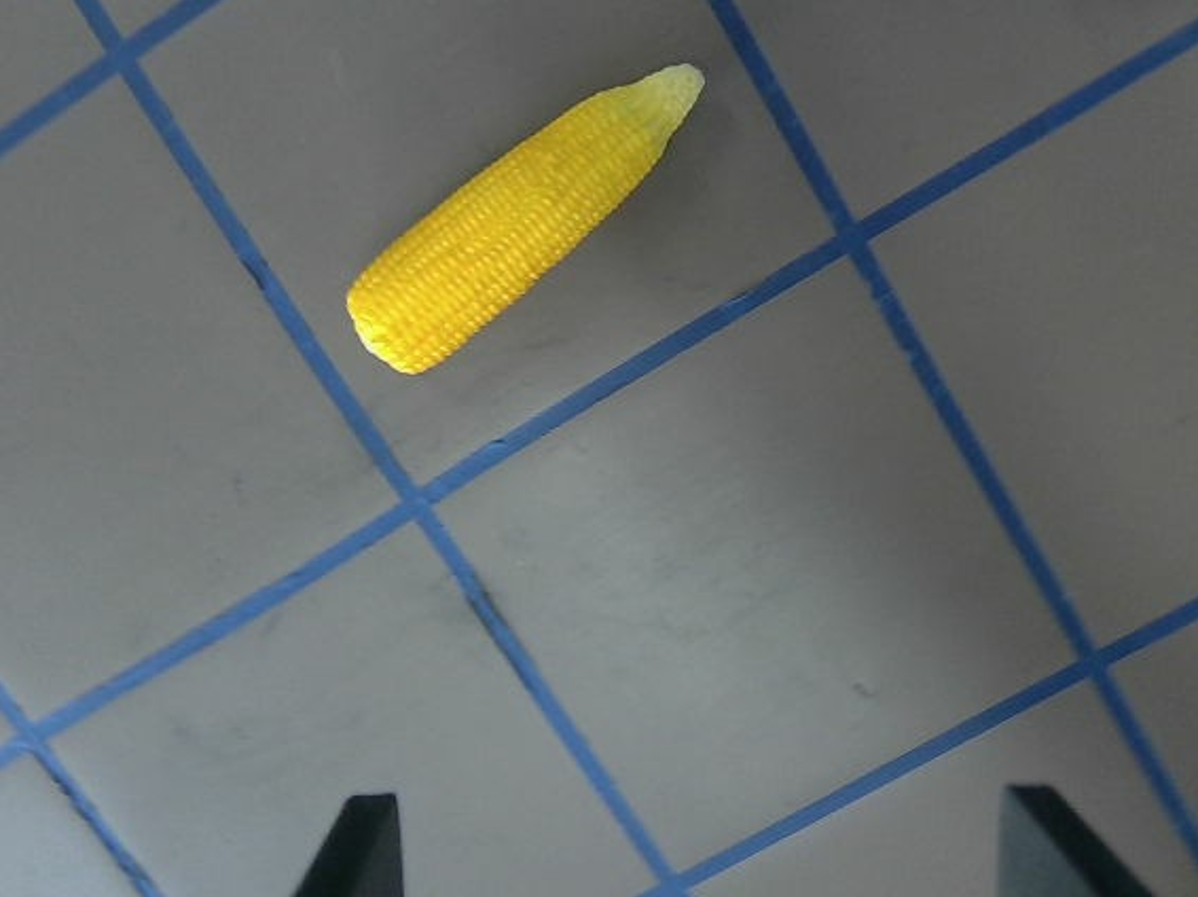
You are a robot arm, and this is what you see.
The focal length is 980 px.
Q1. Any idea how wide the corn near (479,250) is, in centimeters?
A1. 4.8 centimeters

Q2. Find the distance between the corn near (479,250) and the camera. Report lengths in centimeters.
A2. 40.7 centimeters

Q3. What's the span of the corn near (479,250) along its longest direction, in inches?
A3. 7.3 inches

